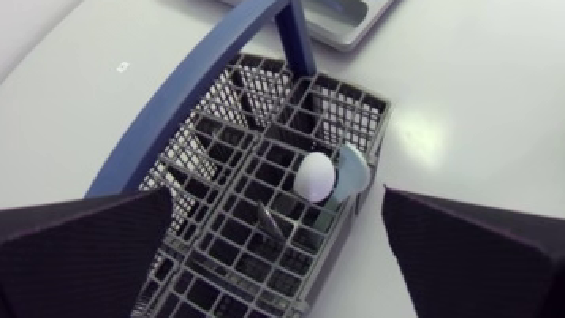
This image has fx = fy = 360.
Q: How far is point [519, 60] beyond point [458, 228] as seen from the camera?
A: ~0.320 metres.
Q: How far into the scene is point [334, 92], counting from the camera?
A: ~0.263 metres.
Q: Give the range difference of point [523, 19] relative to point [491, 151].
A: ~0.078 metres.
Q: Could you tell me how far apart point [334, 92] and point [491, 151] really are?
A: ~0.205 metres.
Q: whats closer to the camera point [481, 27] or point [303, 260]
A: Point [303, 260].
Q: What's the as-the-crow-flies distance from point [481, 27] to point [458, 228]?
A: ~0.471 metres.
Q: Straight-line distance, point [519, 60] to point [523, 19]?
A: ~0.095 metres.
